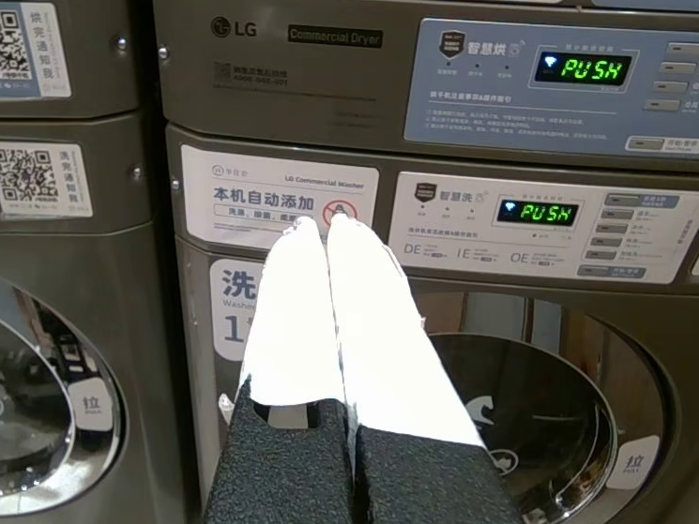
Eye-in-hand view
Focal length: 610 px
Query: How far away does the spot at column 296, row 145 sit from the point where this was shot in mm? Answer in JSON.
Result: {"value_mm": 571}
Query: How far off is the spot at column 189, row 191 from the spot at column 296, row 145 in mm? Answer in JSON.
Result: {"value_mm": 130}
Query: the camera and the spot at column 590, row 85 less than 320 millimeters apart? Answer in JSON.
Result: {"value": false}
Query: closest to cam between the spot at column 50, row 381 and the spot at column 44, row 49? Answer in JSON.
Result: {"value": "spot at column 44, row 49"}
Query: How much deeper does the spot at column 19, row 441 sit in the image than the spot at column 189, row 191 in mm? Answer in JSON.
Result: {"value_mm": 265}
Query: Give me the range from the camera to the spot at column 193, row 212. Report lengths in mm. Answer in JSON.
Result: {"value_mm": 631}
